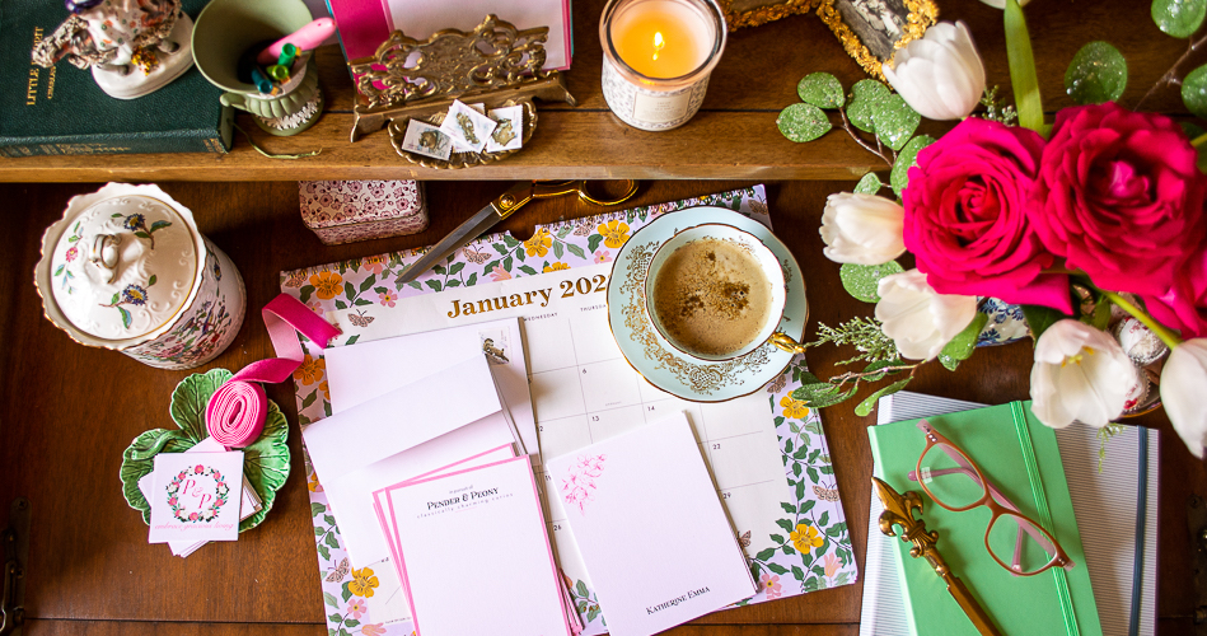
Estimate depth: the teacup saucer. Answer in mm. Format: JSON

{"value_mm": 570}

So how far away from us is the gold scissors in this picture? Answer in mm. Format: JSON

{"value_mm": 587}

Need depth of the white envelope @ (401,444) from the camera. Answer in mm. Format: JSON

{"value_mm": 557}

Between the pink grosgrain ribbon @ (246,387) and the porcelain ginger jar @ (139,277), how far is it? Answer in mm. Format: JSON

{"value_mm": 102}

From where this photo was taken, how far away is the porcelain ginger jar @ (139,277)? Answer in mm. Format: JSON

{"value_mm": 492}

Quick one: the spot at pixel (258,9) or the pink grosgrain ribbon, which is farther out from the camera? Format: JSON

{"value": "pink grosgrain ribbon"}

